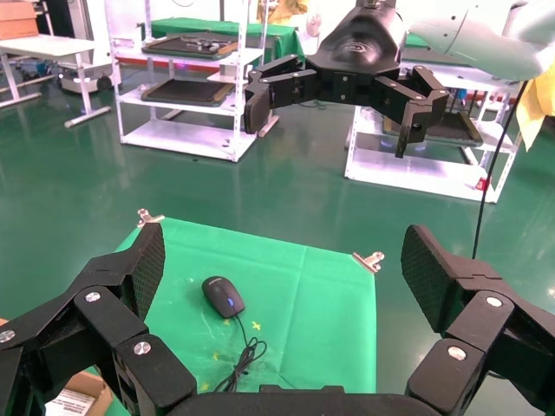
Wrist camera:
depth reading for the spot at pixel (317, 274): 0.800 meters
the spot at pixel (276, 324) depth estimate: 0.686 meters
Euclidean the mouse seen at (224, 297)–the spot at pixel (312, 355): 0.184 meters
